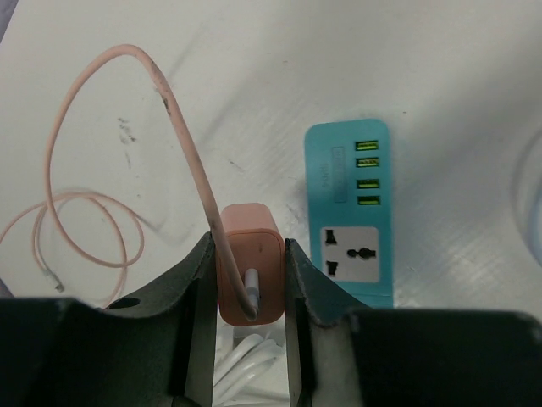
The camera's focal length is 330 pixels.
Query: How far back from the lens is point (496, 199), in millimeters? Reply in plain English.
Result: The distance between the lens and point (496, 199) is 195 mm.
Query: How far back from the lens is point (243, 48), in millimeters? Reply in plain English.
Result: The distance between the lens and point (243, 48) is 237 mm.
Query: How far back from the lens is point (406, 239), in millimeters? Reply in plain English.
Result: The distance between the lens and point (406, 239) is 215 mm.
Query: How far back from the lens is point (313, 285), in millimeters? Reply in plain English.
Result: The distance between the lens and point (313, 285) is 92 mm.
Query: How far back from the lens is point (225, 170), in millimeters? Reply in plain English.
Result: The distance between the lens and point (225, 170) is 255 mm.
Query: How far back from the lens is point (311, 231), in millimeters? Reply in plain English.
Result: The distance between the lens and point (311, 231) is 205 mm.
